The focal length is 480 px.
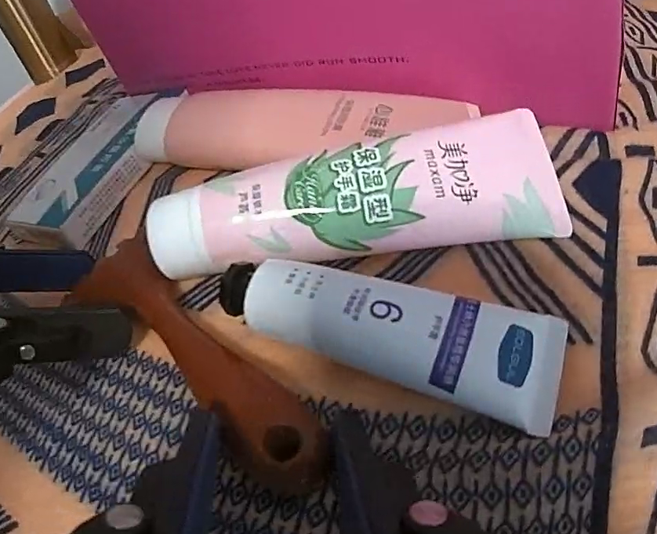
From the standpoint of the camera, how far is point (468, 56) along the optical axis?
0.185m

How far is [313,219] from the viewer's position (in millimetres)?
156

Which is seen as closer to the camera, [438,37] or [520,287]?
[520,287]

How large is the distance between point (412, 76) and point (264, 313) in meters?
0.134

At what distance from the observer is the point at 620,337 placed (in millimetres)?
122

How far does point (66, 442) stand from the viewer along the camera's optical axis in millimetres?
141

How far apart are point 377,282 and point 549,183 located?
2.91 inches

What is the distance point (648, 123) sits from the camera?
17.8 centimetres

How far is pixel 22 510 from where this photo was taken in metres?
0.123

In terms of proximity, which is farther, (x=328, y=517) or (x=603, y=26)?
(x=603, y=26)

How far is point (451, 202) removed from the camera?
0.494ft

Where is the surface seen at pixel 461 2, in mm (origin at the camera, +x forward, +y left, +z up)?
(167, -55, 105)

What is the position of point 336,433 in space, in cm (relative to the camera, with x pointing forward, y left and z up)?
(10.8, -0.2, -3.8)

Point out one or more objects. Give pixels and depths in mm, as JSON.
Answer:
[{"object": "small white tube", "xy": [408, 344], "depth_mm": 123}, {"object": "gold flask", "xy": [18, 7], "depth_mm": 430}, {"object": "pink aloe tube", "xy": [355, 195], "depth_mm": 155}]

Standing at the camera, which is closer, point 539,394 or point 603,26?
point 539,394

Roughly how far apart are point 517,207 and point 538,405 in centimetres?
6.7

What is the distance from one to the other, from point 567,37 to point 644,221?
0.248 feet

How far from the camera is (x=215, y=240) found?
15.9 centimetres
